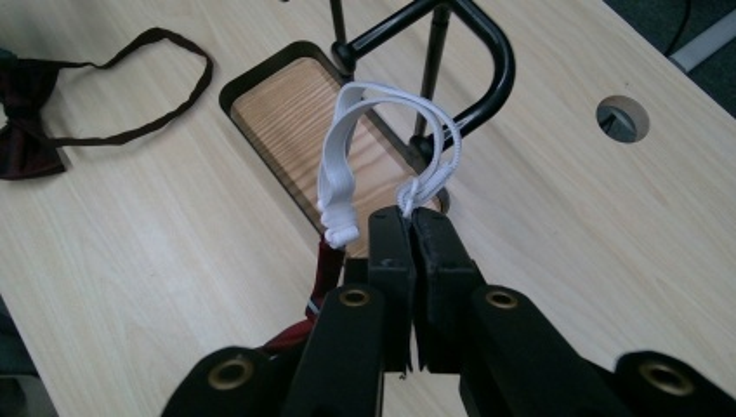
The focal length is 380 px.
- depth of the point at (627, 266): 31 cm
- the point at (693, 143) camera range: 34 cm
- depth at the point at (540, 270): 31 cm
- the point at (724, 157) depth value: 34 cm
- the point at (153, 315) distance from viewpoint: 29 cm
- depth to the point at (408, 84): 35 cm
